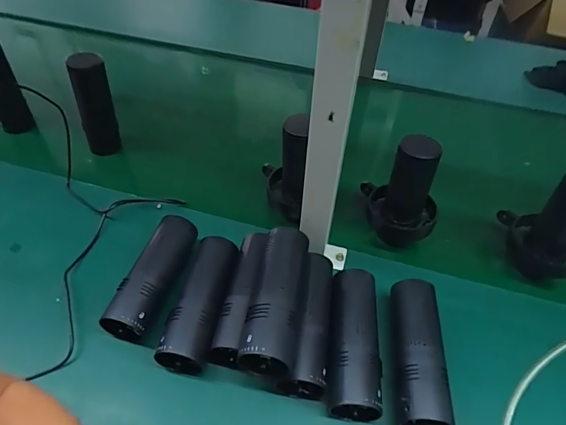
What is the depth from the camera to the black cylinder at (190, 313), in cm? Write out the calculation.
Edge pixels: (221, 236), (176, 372)
Real span across the view ≈ 17.5 cm
Apparent span = √((221 - 176)² + (372 - 236)²) = 143 px
Focal length ≈ 400 px
Distance = focal length · real span / apparent span = 400 · 17.5 / 143 = 49.0 cm
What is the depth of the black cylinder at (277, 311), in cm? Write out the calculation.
Edge pixels: (291, 228), (262, 374)
Real span across the view ≈ 16.7 cm
Apparent span = √((291 - 262)² + (374 - 228)²) = 149 px
Distance = focal length · real span / apparent span = 400 · 16.7 / 149 = 44.8 cm
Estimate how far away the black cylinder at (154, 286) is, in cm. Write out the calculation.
Edge pixels: (183, 217), (115, 337)
Real span across the view ≈ 17.6 cm
Apparent span = √((183 - 115)² + (337 - 217)²) = 138 px
Distance = focal length · real span / apparent span = 400 · 17.6 / 138 = 51.0 cm
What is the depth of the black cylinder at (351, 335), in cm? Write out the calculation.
Edge pixels: (355, 268), (354, 420)
Real span across the view ≈ 17.8 cm
Apparent span = √((355 - 354)² + (420 - 268)²) = 152 px
Distance = focal length · real span / apparent span = 400 · 17.8 / 152 = 46.8 cm
